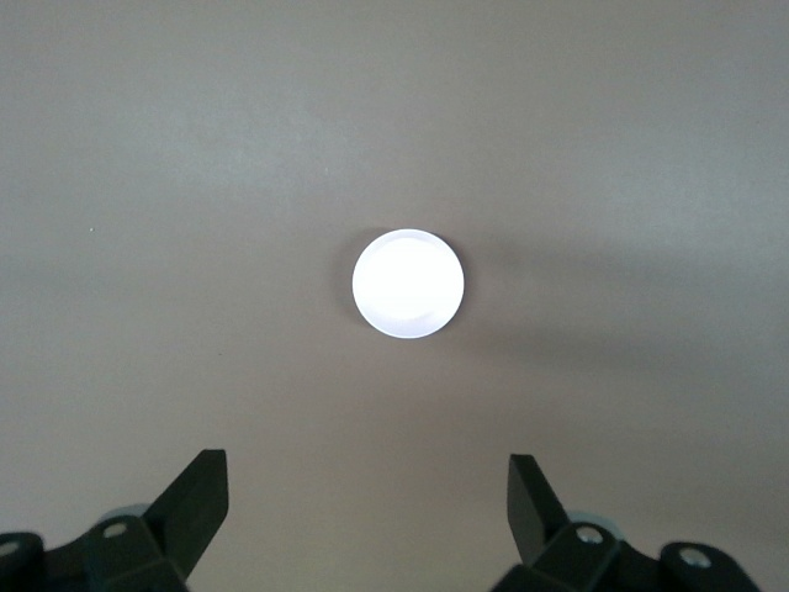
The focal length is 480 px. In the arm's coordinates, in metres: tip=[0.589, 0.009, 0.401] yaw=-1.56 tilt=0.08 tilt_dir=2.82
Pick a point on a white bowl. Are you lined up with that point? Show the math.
White bowl: pixel (407, 283)
Where the gripper would land: (399, 297)
Error right in the image ~ 0.010 m
Error up in the image ~ 0.017 m
Image right, in the arm's axes = (cos(yaw), sin(yaw)) = (cos(-1.56), sin(-1.56)) = (0.011, -1.000)
Image up, in the arm's axes = (-sin(yaw), cos(yaw)) = (1.000, 0.011)
Move = error right * image right + error up * image up = 0.010 * (0.011, -1.000) + 0.017 * (1.000, 0.011) = (0.017, -0.010) m
New position = tip + move = (0.589, 0.009) + (0.017, -0.010) = (0.606, -0.001) m
Distance to move = sqrt(0.017**2 + (-0.010)**2) = 0.01972 m
Lined up (within 0.02 m)? 0.01972 < 0.02, so yes
